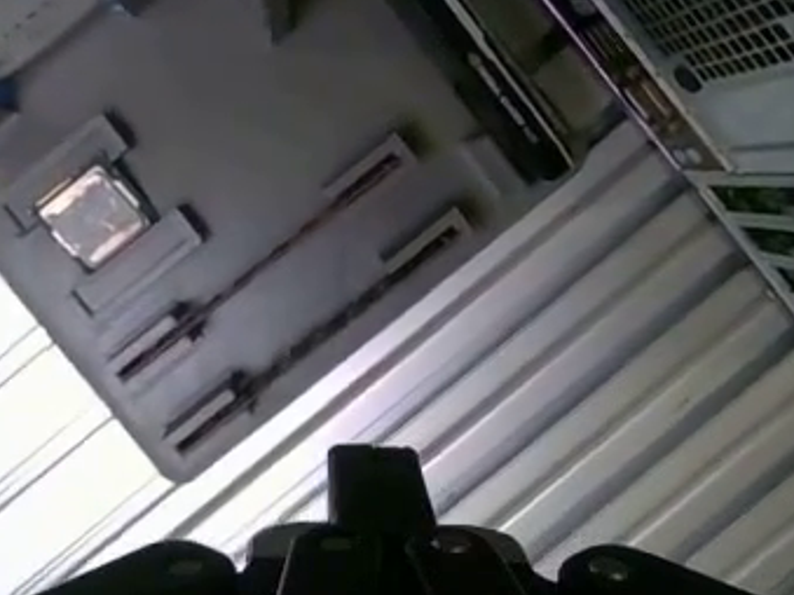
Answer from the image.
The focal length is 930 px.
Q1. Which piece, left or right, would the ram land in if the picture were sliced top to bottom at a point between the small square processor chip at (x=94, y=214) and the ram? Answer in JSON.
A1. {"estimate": "right"}

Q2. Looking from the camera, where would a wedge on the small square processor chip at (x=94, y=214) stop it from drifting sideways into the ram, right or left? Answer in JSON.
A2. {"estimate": "right"}

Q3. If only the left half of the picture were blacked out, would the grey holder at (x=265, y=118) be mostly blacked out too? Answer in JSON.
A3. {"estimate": "yes"}

